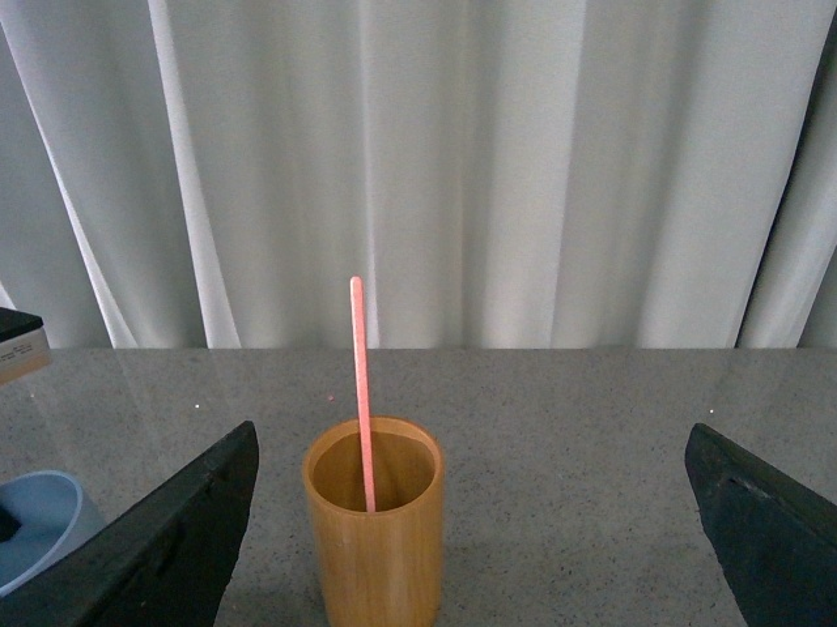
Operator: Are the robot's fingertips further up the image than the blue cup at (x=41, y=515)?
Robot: Yes.
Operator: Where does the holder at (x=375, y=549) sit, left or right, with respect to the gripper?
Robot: Pretty sure it's left.
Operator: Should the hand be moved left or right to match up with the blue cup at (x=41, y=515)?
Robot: Left.
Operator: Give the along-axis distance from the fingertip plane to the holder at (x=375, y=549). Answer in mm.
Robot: It's 103 mm.
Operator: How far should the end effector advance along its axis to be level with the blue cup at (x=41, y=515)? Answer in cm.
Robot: About 13.4 cm.
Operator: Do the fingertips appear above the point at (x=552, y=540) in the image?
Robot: Yes.
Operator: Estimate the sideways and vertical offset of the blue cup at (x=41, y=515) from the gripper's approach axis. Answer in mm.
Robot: It's 237 mm to the left and 189 mm down.
